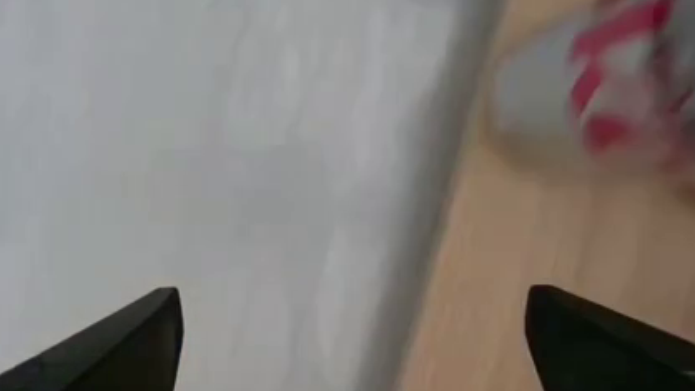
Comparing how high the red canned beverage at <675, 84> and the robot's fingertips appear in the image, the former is higher.
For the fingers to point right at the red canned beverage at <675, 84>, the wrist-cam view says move up.
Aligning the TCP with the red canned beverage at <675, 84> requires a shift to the right.
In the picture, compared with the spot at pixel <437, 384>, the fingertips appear higher.
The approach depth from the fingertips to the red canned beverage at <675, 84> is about 32 mm.
